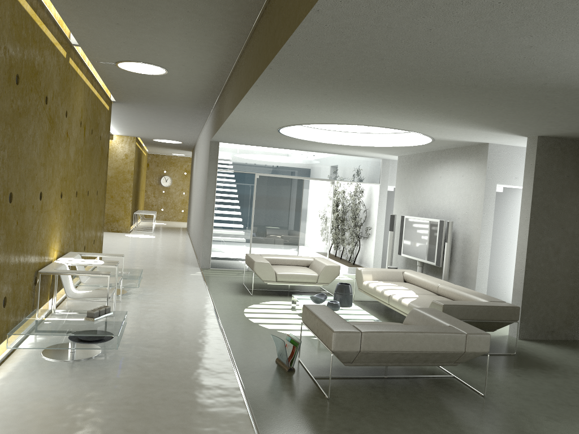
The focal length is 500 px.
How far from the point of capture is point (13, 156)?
4.26 m

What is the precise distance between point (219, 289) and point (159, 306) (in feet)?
5.37

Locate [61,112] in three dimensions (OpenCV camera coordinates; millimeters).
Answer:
(-2692, -1234, 5931)

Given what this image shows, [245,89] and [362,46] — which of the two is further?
[245,89]

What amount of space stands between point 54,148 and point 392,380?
442 centimetres

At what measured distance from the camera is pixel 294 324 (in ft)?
21.5

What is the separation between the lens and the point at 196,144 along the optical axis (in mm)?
17464

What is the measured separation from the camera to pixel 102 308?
5.00 m

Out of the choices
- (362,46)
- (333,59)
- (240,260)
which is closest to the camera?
(362,46)

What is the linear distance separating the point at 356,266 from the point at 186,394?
332 inches

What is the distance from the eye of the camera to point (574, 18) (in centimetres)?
266

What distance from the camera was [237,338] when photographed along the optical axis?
5697 mm

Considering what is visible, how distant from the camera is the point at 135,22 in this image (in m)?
5.14

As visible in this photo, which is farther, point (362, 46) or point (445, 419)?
point (445, 419)

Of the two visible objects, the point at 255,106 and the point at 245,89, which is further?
the point at 255,106

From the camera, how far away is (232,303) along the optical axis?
746cm

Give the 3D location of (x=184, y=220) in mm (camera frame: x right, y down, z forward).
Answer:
(-5325, 186, 25320)

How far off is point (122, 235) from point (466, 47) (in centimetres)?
1451

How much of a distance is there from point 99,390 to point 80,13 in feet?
11.8

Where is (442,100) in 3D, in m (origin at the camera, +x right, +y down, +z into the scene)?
(1.49, -1.14, 4.89)

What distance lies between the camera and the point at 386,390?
175 inches

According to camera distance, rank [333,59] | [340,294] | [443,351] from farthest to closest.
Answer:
[340,294] → [443,351] → [333,59]

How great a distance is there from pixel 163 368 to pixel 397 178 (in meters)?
7.29
